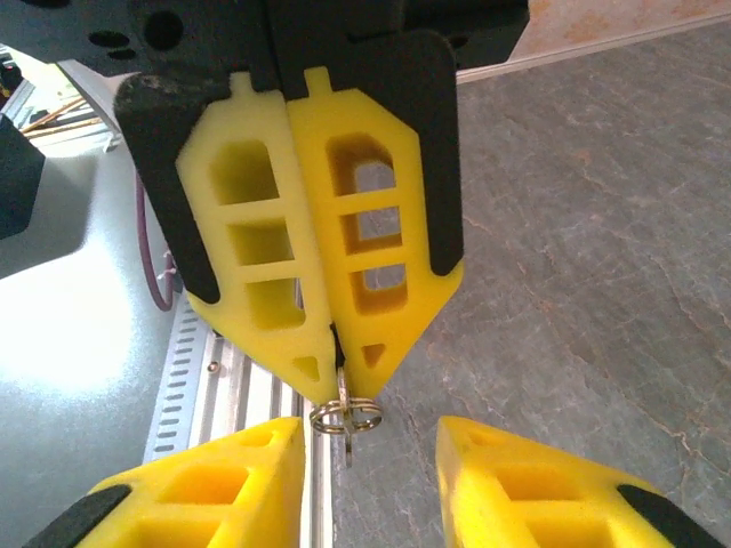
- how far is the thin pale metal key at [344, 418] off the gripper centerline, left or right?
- left: 5 mm
